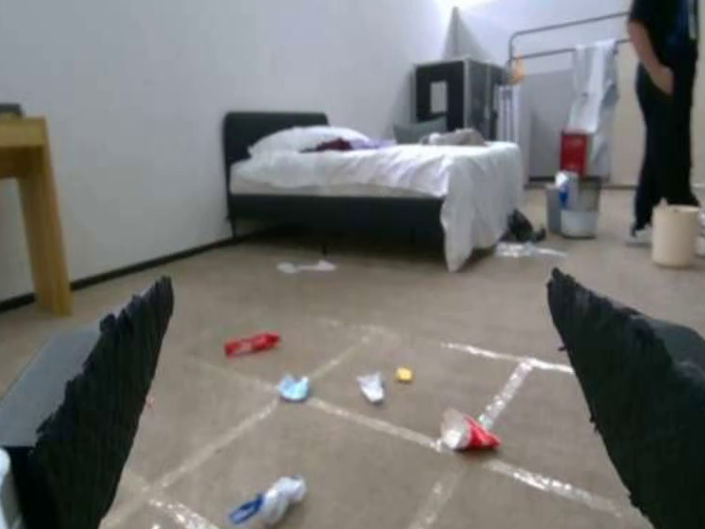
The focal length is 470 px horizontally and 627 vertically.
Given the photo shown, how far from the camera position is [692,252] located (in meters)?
2.58

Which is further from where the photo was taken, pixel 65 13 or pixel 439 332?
pixel 65 13

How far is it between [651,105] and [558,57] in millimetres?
3915

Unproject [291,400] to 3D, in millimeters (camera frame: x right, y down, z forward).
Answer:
(-197, 326, 1459)

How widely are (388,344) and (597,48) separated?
377.8 cm

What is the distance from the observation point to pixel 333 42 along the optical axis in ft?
15.91

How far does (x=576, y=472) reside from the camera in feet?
3.63

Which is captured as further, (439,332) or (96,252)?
(96,252)

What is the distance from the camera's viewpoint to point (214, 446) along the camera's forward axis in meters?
1.25

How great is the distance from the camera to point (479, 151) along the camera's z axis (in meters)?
3.08

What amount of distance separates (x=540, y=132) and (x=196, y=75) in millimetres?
5027

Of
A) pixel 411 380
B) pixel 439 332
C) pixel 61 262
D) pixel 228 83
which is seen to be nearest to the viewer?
pixel 411 380

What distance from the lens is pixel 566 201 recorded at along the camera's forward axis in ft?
11.18

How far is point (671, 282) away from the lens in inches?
94.21

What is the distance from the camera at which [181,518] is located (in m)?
1.00

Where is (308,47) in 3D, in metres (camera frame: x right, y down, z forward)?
(-0.433, -1.574, 4.531)

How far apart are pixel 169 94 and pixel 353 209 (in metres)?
1.47

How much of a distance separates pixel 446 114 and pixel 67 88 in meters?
4.54

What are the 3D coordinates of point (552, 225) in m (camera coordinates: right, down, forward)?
(1.522, -0.216, 3.621)

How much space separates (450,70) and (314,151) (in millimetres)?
3070

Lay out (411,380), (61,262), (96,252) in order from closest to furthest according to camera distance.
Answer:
(411,380) < (61,262) < (96,252)

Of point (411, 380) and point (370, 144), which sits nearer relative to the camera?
point (411, 380)

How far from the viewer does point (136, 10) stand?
3053 millimetres
